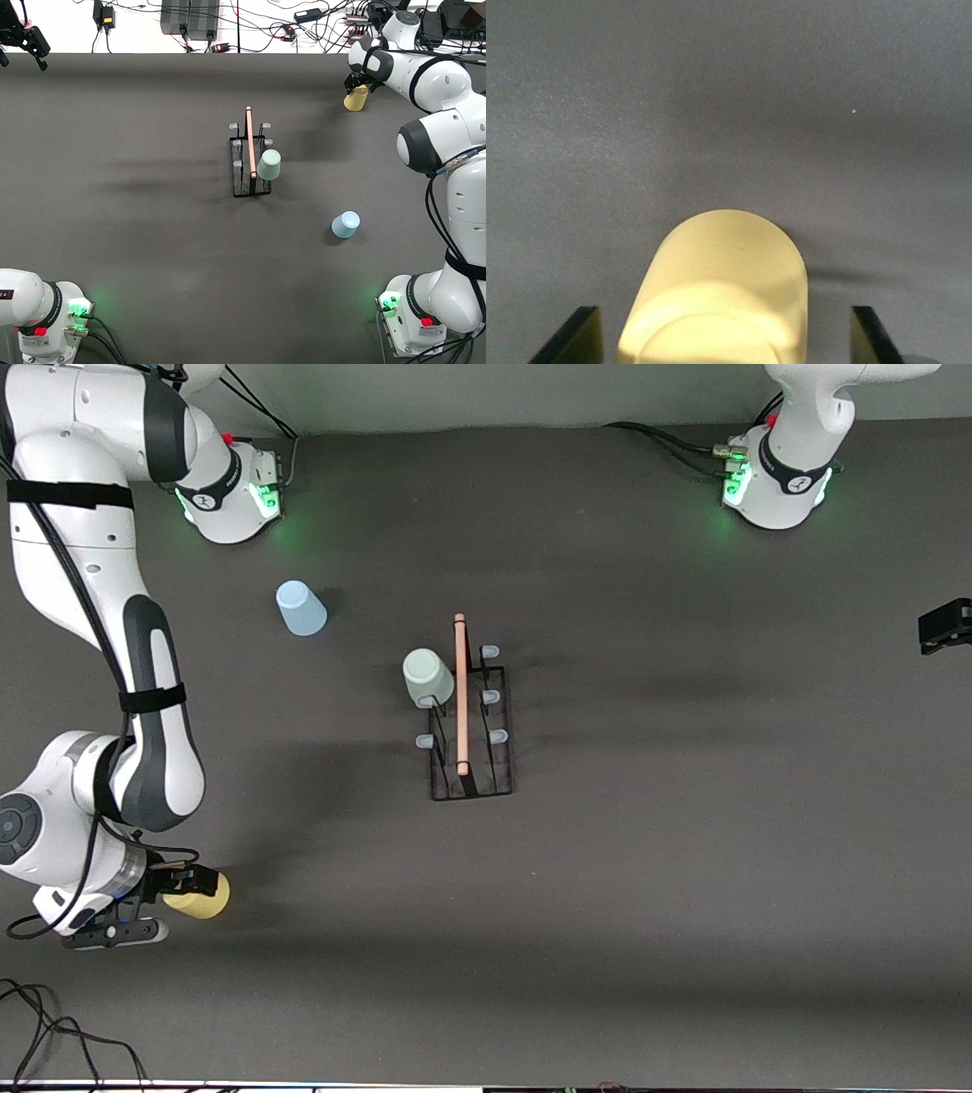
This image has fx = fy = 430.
**Out of the spot at pixel (599, 274) and the yellow cup near (715, 330), which one is the farther away?
1. the spot at pixel (599, 274) 2. the yellow cup near (715, 330)**
1.

**Tell me the distance from the viewpoint to the spot at pixel (552, 319).
1. 18.2 inches 2. 8.6 inches**
2.

**Give me the range from the camera to the spot at pixel (683, 180).
1. 8.2 inches 2. 5.0 inches**
1.

**Please tell me the depth of the spot at pixel (646, 92) as seen from the camera.
1. 8.1 inches 2. 5.4 inches 3. 3.6 inches 4. 12.2 inches**
1.

